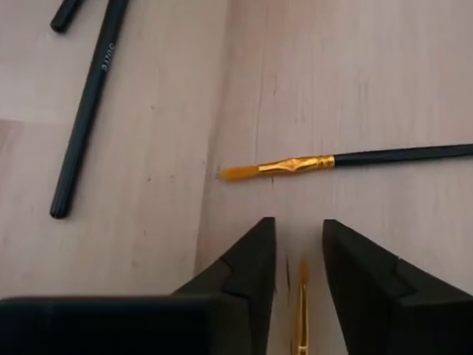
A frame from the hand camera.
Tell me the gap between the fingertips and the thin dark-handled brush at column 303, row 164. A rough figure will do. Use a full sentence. The straight-line distance between the gripper tips and the thin dark-handled brush at column 303, row 164 is 3 cm.
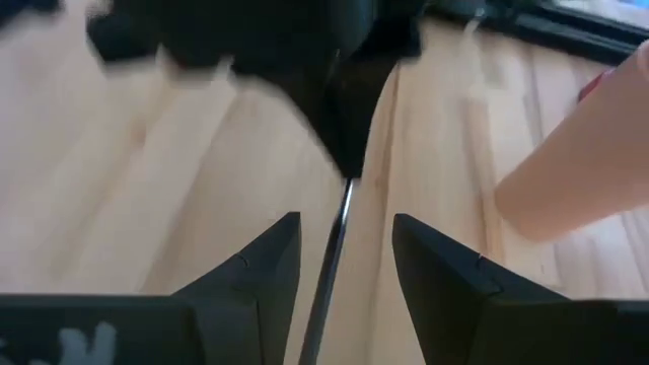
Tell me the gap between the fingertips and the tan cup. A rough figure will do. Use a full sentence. The straight-line distance between the gripper tips and the tan cup is 17 cm.
